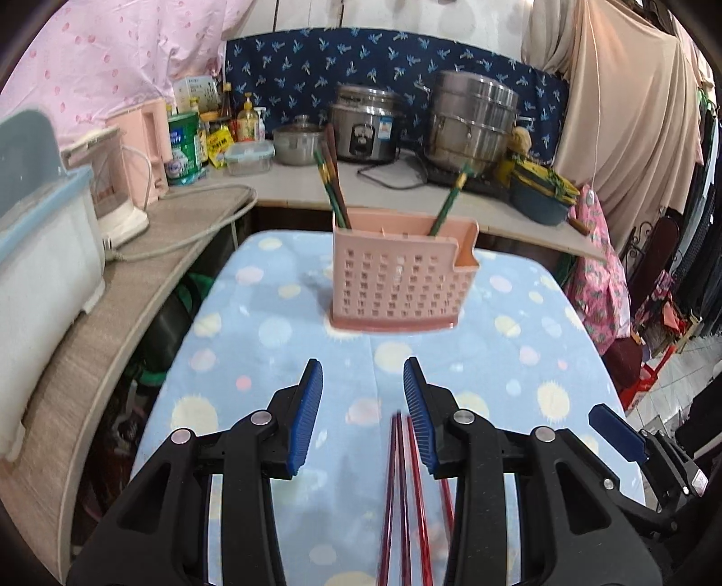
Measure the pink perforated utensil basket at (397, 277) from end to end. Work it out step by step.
Actual span ≈ 15.7 cm
Opposite edges: (403, 331), (407, 213)
Span in the image = √((407 - 403)² + (331 - 213)²) = 118 px
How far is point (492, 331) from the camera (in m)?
0.389
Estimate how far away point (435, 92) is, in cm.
64.6
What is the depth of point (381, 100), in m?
0.692
